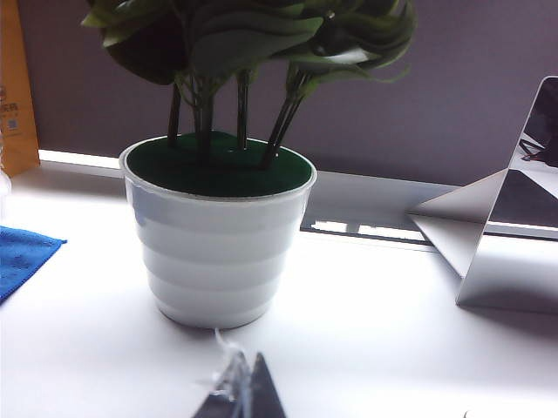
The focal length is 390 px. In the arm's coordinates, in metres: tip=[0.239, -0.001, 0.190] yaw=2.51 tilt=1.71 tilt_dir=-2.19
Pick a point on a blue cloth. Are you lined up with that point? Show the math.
Blue cloth: pixel (21, 257)
Where the gripper would land if lowered vertically: below the image
Error right in the image: about -0.246 m
Error up in the image: about 0.275 m
Image right, in the arm's axes = (cos(yaw), sin(yaw)) = (cos(2.51), sin(2.51)) = (-0.807, 0.590)
Image up, in the arm's axes = (-sin(yaw), cos(yaw)) = (-0.590, -0.807)
Move = error right * image right + error up * image up = -0.246 * (-0.807, 0.590) + 0.275 * (-0.590, -0.807) = (0.036, -0.367) m
New position = tip + move = (0.239, -0.001) + (0.036, -0.367) = (0.275, -0.368) m
Length of the move = sqrt(0.036^2 + (-0.367)^2) = 0.369 m
Lined up (within 0.02 m)? 0.369 >= 0.02, so no
